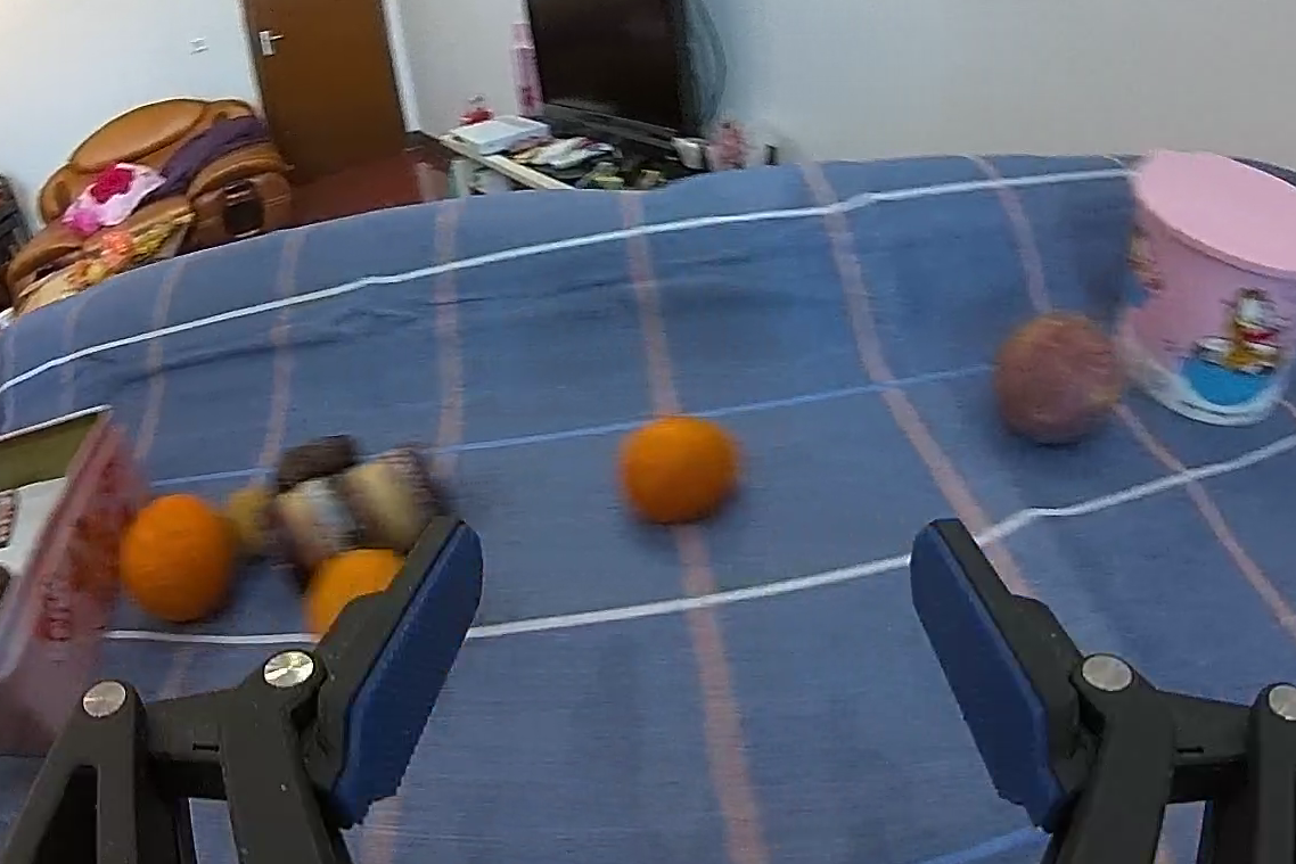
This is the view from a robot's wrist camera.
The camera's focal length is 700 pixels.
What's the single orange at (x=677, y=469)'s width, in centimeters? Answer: Roughly 3.9 cm.
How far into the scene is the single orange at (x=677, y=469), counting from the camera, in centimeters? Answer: Its depth is about 21.6 cm.
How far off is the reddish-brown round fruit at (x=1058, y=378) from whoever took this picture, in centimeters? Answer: Roughly 21.6 cm.
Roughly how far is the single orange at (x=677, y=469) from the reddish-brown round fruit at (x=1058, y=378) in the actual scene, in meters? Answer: Estimated: 0.133 m.
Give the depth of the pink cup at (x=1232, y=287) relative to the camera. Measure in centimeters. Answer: Its depth is about 19.7 cm.
